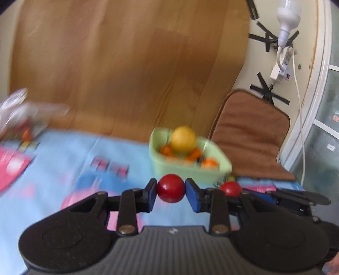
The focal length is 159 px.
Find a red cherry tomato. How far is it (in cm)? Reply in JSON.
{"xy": [170, 188], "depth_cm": 14.2}
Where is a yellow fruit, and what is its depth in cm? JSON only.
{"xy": [183, 138], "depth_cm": 38.3}
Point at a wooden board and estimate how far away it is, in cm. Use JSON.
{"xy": [127, 63], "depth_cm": 36.3}
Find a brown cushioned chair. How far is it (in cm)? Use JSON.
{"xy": [252, 135], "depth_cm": 53.1}
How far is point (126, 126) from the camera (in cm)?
45.3
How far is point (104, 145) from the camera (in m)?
0.366
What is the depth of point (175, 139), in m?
0.388
